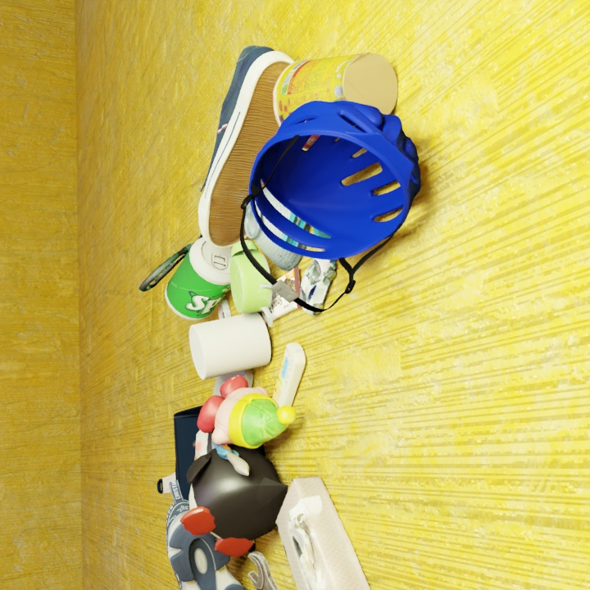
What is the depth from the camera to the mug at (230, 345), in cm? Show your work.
Edges: (191, 353), (270, 337)
Real size across the view ~ 11.6 cm
Apparent size = sqrt((270 - 191)**2 + (353 - 337)**2) = 81 px
Focal length ~ 750 px
Depth = focal length * real size / apparent size = 750 * 11.6 / 81 = 107.4 cm
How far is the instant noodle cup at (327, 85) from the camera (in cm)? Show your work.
Edges: (273, 92), (398, 81)
Real size across the view ~ 13.2 cm
Apparent size = sqrt((398 - 273)**2 + (92 - 81)**2) = 125 px
Depth = focal length * real size / apparent size = 750 * 13.2 / 125 = 79.2 cm
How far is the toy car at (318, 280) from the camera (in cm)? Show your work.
Edges: (325, 259), (307, 302)
Real size across the view ~ 5.7 cm
Apparent size = sqrt((325 - 307)**2 + (302 - 259)**2) = 47 px
Depth = focal length * real size / apparent size = 750 * 5.7 / 47 = 91.0 cm
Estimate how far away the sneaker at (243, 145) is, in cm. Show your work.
Edges: (268, 47), (212, 243)
Real size across the view ~ 28.8 cm
Apparent size = sqrt((268 - 212)**2 + (243 - 47)**2) = 204 px
Depth = focal length * real size / apparent size = 750 * 28.8 / 204 = 105.9 cm
